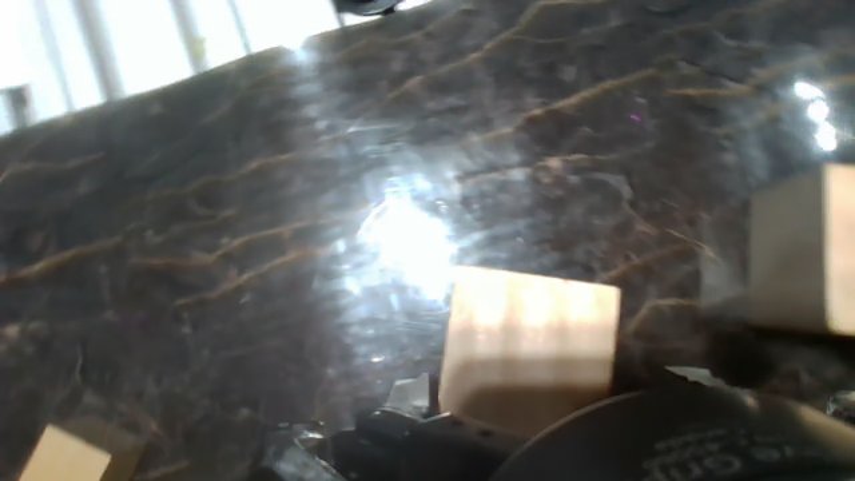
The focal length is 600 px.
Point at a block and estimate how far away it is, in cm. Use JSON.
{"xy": [532, 322], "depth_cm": 21.2}
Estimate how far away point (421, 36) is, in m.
0.29
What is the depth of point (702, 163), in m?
0.28
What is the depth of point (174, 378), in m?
0.27
